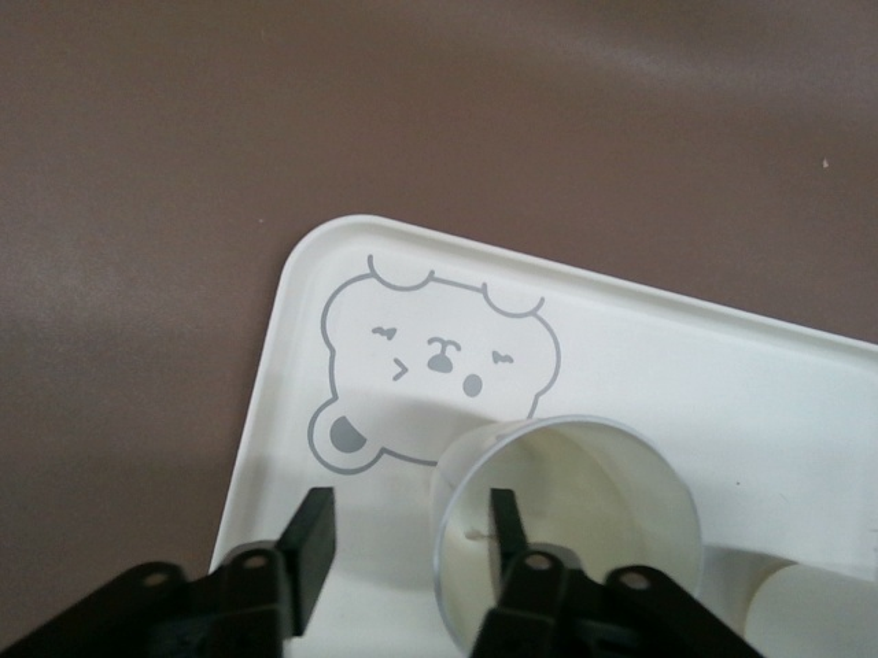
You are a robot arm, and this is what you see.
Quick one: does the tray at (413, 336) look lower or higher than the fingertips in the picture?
higher
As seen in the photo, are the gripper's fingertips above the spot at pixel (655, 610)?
yes
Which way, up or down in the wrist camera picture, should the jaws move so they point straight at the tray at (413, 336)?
up
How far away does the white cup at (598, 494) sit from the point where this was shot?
about 0.214 m
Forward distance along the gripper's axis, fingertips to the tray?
about 0.064 m
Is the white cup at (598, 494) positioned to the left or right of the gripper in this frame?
right
